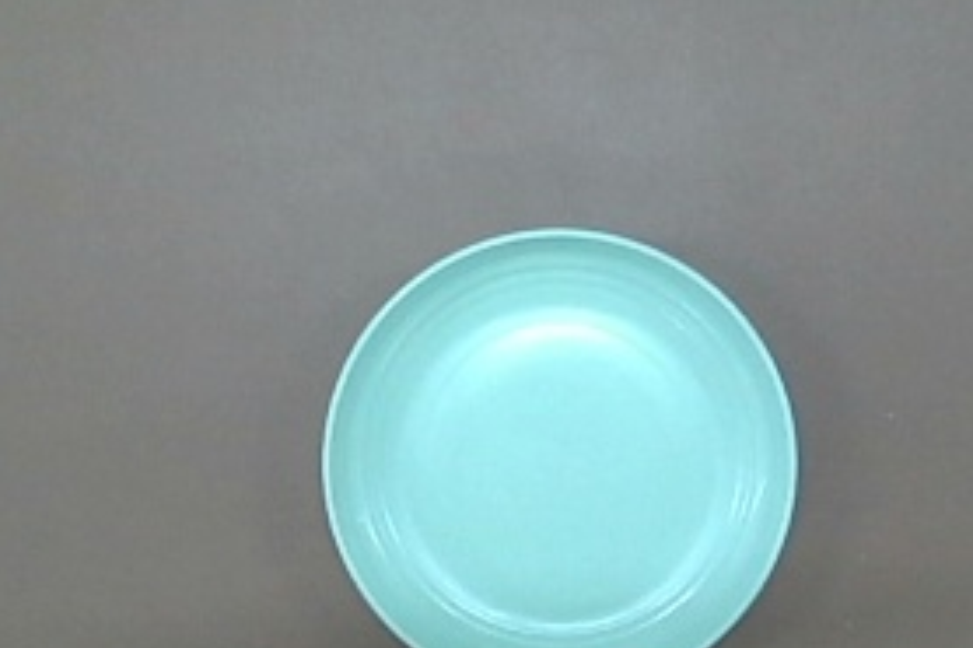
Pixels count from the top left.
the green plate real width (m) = 0.195
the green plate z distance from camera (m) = 0.582
